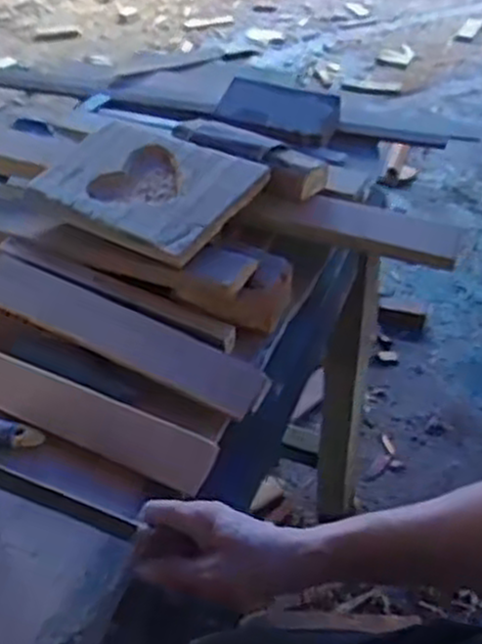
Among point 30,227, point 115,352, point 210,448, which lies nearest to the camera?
point 210,448

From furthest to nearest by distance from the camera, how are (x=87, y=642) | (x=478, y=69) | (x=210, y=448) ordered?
(x=478, y=69) → (x=210, y=448) → (x=87, y=642)

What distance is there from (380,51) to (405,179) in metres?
0.844

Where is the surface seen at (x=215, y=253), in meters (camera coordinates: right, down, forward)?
(-0.025, -0.068, 0.764)

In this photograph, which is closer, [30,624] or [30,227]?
[30,624]

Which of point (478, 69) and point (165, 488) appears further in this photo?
point (478, 69)

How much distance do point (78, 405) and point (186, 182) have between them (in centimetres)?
26.9

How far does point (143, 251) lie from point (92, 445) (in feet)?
0.659

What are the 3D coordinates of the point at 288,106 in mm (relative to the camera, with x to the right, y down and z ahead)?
(61, -274, 995)

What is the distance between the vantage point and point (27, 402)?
69.3cm

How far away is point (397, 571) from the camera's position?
1.779 ft

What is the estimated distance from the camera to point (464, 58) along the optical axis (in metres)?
2.689

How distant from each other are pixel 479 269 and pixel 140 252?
4.284 ft

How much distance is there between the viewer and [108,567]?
58.9 centimetres

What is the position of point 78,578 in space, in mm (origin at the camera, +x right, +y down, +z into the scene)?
(-122, 192, 586)

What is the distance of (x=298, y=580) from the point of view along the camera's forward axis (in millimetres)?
547

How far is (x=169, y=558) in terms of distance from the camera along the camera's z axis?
0.570m

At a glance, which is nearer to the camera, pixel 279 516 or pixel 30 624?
pixel 30 624

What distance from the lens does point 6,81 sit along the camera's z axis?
1185 millimetres

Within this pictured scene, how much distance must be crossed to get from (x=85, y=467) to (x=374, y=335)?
1133 millimetres

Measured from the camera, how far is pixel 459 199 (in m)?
2.103

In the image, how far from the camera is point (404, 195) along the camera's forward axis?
208.6cm

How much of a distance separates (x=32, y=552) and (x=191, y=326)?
24.8 cm
